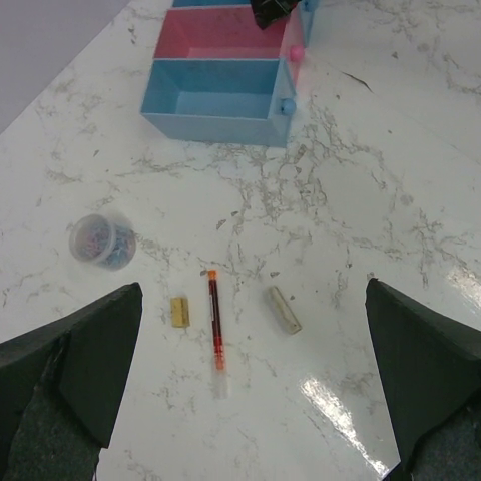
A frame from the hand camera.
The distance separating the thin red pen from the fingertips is 0.300 m.
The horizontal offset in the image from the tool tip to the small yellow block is 0.087 m left.
